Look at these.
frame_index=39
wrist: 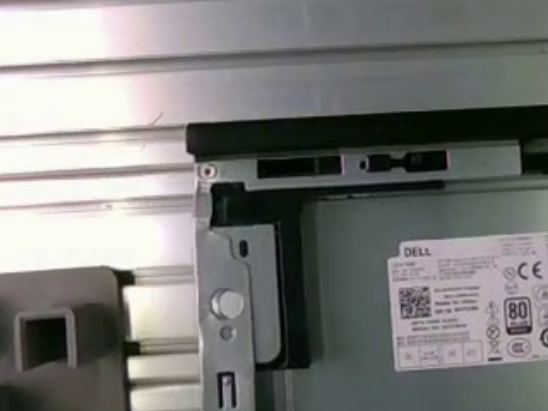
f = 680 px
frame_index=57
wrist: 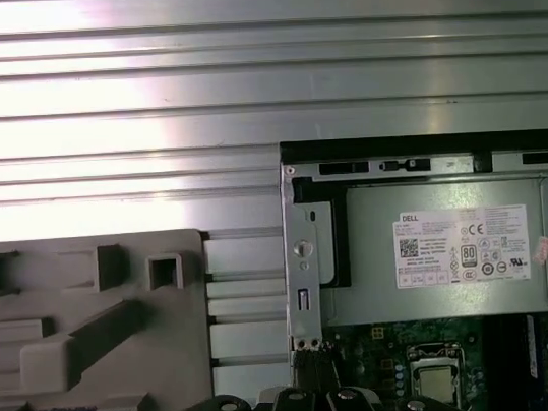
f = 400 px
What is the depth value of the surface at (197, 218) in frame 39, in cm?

21.4

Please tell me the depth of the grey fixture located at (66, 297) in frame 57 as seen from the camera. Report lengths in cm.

37.4

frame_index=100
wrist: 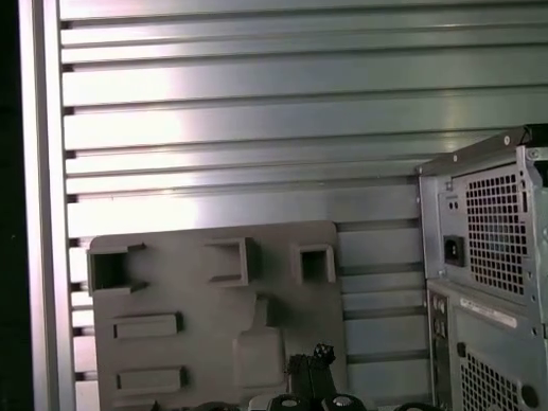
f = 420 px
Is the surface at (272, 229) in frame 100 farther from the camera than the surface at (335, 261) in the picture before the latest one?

Yes.

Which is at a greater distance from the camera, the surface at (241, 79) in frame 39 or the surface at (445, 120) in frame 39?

surface at (241, 79) in frame 39

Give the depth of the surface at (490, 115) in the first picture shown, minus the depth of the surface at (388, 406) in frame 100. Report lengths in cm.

-15.9

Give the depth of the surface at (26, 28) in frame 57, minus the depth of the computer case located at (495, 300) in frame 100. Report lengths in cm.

12.8

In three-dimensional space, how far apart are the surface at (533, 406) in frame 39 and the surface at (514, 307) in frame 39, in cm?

3.4

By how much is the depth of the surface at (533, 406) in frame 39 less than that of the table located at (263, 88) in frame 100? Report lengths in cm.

16.9

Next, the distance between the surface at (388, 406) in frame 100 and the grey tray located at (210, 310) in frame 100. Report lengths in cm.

18.1

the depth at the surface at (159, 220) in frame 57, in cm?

38.2

